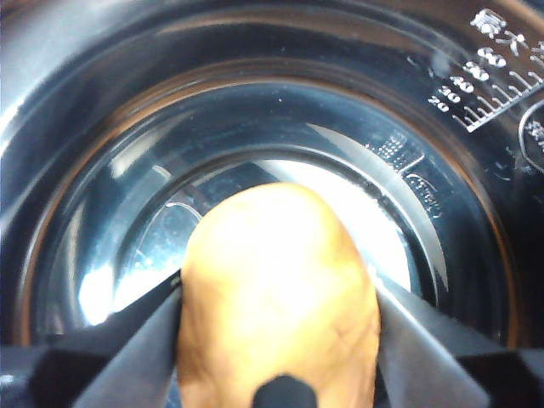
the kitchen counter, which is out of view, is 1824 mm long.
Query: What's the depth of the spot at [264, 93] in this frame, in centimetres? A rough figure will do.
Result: 15
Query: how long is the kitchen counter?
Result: the kitchen counter is 1824 mm long.
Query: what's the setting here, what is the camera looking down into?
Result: it's looking down into a shiny metal pot with measuring marks on its inside wall.
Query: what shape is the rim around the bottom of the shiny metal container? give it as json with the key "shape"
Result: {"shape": "round"}
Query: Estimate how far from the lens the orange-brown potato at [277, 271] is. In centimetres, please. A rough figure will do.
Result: 9
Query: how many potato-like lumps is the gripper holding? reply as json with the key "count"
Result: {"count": 1}
